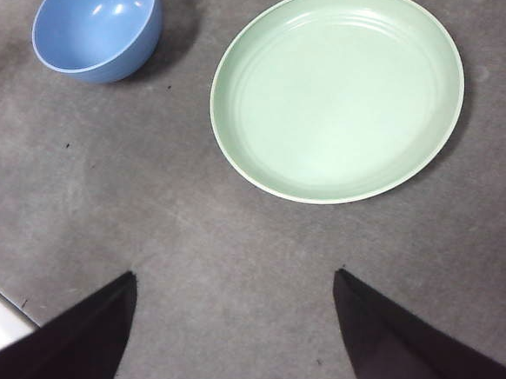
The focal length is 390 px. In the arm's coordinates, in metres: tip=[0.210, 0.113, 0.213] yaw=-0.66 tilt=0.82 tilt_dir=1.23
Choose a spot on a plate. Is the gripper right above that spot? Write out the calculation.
Plate: at (336, 89)
Going straight down, the gripper lands at: (314, 324)
Error right in the picture ≈ 0.034 m
Error up in the picture ≈ 0.192 m
Picture right, in the arm's axes = (cos(yaw), sin(yaw)) = (cos(-0.66), sin(-0.66)) = (0.790, -0.613)
Picture up, in the arm's axes = (-sin(yaw), cos(yaw)) = (0.613, 0.790)
Move = error right × picture right + error up × picture up = 0.034 × (0.790, -0.613) + 0.192 × (0.613, 0.790) = (0.145, 0.131) m
Goal = tip + move = (0.210, 0.113) + (0.145, 0.131) = (0.355, 0.244) m
Distance to move = √(0.145² + 0.131²) = 0.195 m
Lined up (within 0.02 m)? 0.195 ≥ 0.02, so no
